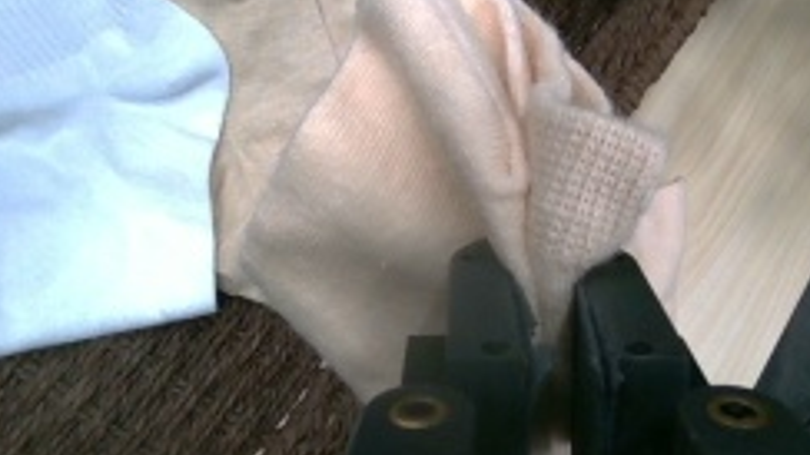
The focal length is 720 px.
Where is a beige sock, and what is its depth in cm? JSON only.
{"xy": [459, 144], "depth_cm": 10.6}
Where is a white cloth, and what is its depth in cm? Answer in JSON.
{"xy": [87, 71], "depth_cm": 25.5}
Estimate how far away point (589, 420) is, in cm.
8.5
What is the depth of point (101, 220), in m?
0.252
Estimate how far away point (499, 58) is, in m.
0.112
